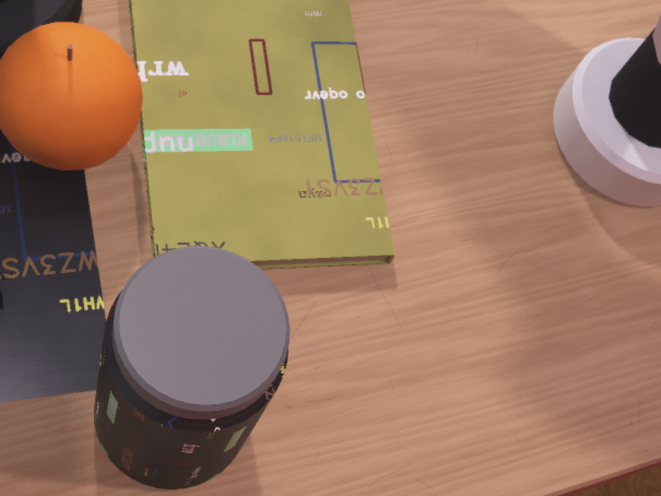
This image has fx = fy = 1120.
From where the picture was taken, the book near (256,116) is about 24 inches away.
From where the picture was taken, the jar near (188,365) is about 17 inches away.
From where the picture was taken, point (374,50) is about 26 inches away.
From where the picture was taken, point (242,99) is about 24 inches away.
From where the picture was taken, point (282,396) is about 22 inches away.
